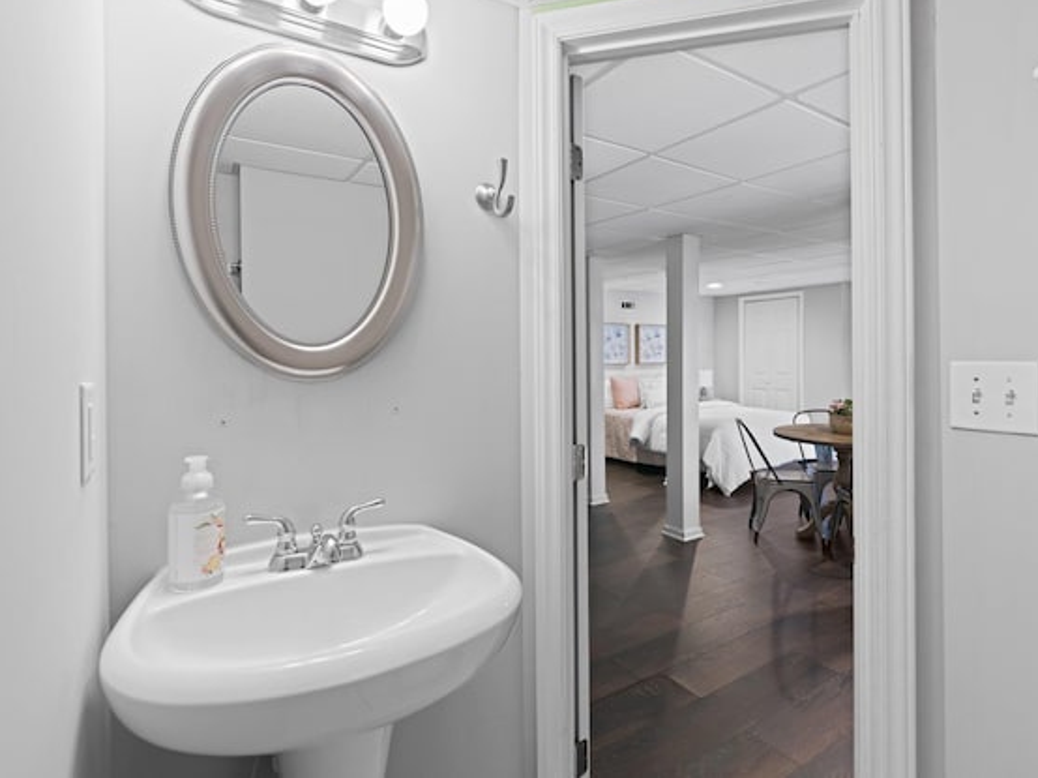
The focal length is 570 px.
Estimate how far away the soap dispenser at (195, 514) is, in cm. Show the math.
Edges: (196, 455), (195, 589)
Actual size ≈ 23.5 cm
Size in the image = √((196 - 195)² + (589 - 455)²) = 134 px
Distance from the camera = focal length × actual size / size in the image = 570 × 23.5 / 134 = 100.0 cm
